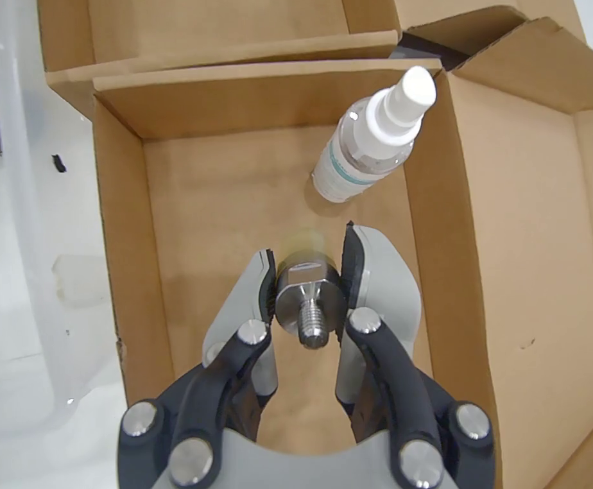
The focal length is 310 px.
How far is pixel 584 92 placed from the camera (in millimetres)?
236

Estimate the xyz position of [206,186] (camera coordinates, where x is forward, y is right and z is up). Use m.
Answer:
(0.238, -0.068, 0.044)

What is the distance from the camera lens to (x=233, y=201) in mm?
239

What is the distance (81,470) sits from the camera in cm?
22.7

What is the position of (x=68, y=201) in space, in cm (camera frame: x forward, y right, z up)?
(23.5, -16.9, 3.1)

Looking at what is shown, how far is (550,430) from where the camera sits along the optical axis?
0.210 meters

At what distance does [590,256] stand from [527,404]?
178 mm

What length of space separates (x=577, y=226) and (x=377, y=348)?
0.991 feet

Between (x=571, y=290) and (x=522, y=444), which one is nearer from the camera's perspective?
(x=522, y=444)

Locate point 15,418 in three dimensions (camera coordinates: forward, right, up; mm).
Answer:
(226, -210, -129)

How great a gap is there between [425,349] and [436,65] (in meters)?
0.212

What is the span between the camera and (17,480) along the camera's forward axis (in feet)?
0.732

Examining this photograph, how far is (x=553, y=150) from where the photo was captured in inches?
9.65

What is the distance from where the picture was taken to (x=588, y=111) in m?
0.269

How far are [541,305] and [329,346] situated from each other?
0.549 feet

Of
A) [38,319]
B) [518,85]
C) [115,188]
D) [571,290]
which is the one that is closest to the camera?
[38,319]

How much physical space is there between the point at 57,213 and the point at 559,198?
407mm

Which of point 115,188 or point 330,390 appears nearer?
point 115,188

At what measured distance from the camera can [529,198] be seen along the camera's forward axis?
218 mm

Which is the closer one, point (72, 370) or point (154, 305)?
point (72, 370)

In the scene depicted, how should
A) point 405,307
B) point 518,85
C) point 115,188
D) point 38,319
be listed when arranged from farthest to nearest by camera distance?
point 518,85, point 115,188, point 38,319, point 405,307

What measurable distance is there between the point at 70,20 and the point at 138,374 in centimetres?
23.5

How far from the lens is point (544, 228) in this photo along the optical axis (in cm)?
22.5
